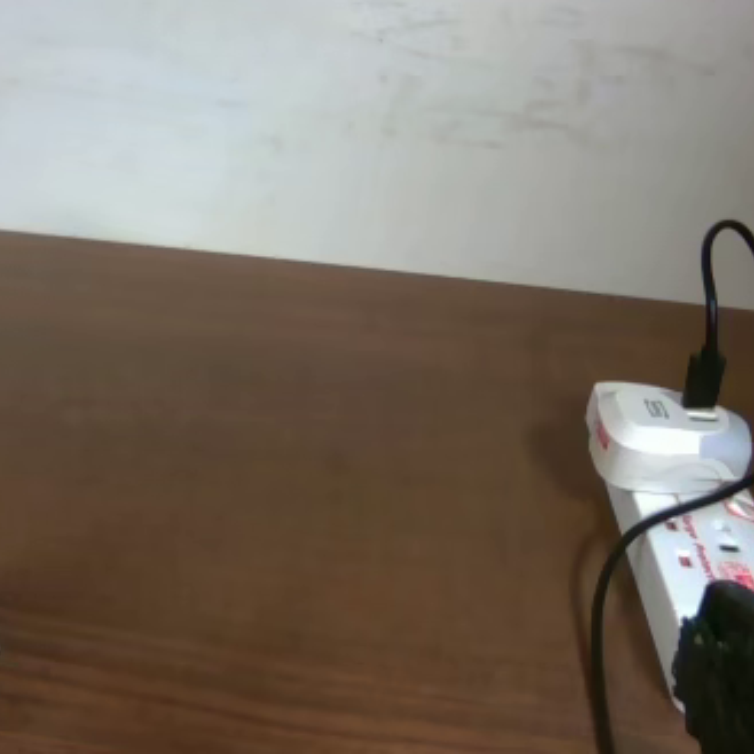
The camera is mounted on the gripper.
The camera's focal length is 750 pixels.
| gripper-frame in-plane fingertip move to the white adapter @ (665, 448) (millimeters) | 149 right, then 118 down |
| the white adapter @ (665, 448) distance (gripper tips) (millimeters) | 292 |
